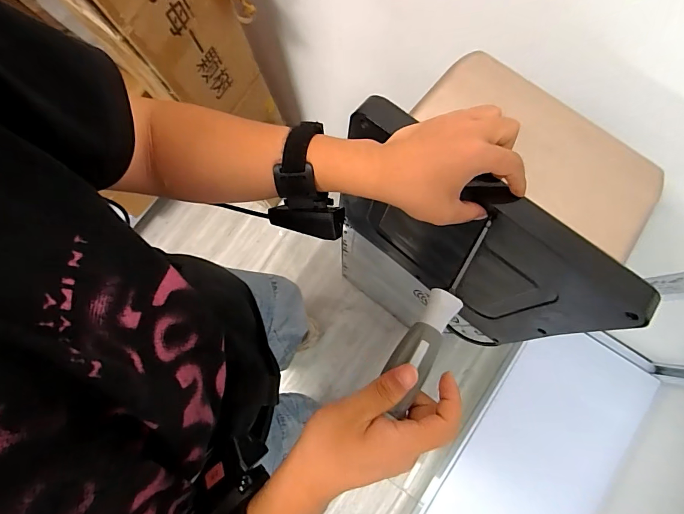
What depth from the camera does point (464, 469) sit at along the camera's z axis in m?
1.30

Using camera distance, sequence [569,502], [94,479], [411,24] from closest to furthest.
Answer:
[94,479] < [411,24] < [569,502]

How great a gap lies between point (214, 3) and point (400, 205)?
1.947 feet

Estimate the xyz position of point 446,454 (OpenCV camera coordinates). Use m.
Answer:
(0.333, 0.631, 1.215)

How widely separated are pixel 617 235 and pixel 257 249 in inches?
46.33

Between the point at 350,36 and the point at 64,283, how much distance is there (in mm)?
767

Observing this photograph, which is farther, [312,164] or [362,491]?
[362,491]

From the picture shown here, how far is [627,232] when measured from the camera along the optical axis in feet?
1.13

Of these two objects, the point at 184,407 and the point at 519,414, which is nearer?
the point at 184,407

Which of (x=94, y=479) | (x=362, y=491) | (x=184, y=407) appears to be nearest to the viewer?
(x=94, y=479)

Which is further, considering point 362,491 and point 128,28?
point 362,491

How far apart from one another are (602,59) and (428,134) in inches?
16.71

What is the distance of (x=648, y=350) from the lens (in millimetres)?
1135

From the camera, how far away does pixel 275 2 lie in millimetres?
803

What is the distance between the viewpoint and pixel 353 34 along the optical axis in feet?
2.58

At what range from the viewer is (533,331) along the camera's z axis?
489 mm

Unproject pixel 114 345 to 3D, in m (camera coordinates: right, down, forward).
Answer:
(-0.146, 0.057, 0.243)

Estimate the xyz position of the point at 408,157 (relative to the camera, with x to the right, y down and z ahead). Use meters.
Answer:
(0.052, -0.078, 0.299)

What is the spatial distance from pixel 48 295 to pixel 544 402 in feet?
4.75

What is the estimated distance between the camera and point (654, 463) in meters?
1.03

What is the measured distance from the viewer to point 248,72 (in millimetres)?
826

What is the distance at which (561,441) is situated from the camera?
120.9 cm

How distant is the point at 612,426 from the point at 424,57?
1184mm
